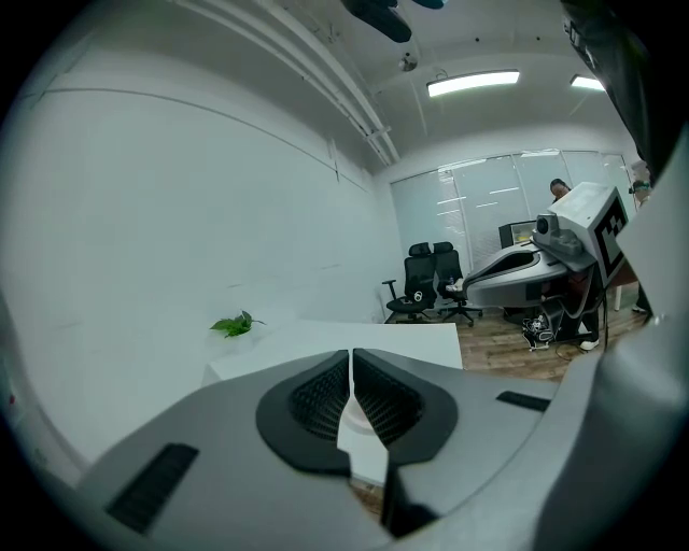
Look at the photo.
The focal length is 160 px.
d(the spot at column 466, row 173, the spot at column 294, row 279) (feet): 9
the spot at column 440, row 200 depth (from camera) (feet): 7
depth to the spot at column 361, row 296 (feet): 6
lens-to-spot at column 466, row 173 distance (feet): 6
